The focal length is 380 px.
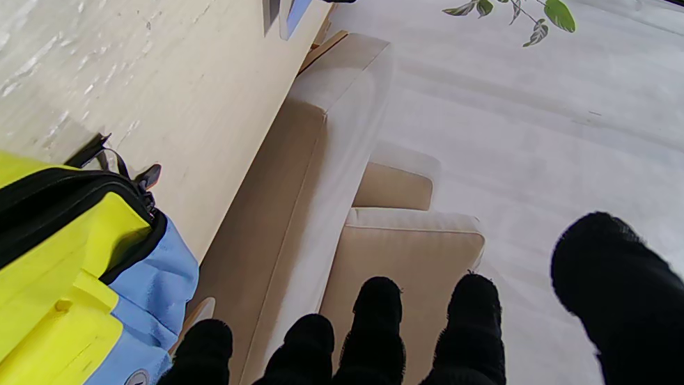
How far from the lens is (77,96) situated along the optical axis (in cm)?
19.8

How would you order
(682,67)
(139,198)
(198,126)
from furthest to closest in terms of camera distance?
(682,67) > (198,126) > (139,198)

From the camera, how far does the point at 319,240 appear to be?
0.591 metres

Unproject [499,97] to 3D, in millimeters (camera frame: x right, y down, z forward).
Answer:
(321, -194, 748)

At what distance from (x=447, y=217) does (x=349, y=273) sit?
0.584 ft

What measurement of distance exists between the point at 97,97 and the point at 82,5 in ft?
0.162

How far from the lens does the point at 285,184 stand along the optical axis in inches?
24.80

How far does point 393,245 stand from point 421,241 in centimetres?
4.4

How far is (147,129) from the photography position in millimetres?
269

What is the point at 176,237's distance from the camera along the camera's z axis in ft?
0.920

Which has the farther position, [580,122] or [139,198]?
[580,122]

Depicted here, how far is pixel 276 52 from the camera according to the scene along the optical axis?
0.479 metres

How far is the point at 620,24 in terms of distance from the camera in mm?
862

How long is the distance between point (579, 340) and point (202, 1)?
0.637 metres

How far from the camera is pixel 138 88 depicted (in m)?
0.244

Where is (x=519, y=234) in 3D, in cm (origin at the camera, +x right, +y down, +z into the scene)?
(29.1, 6.8, 60.7)

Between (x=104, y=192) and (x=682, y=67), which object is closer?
(x=104, y=192)

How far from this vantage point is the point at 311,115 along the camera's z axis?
70.0cm

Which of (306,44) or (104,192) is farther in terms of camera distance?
(306,44)

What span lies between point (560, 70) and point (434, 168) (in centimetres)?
40.0

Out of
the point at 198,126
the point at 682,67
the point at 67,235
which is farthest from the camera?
the point at 682,67

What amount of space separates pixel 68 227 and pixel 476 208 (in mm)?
583

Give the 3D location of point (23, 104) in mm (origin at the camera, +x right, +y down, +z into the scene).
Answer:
(-138, -38, 170)
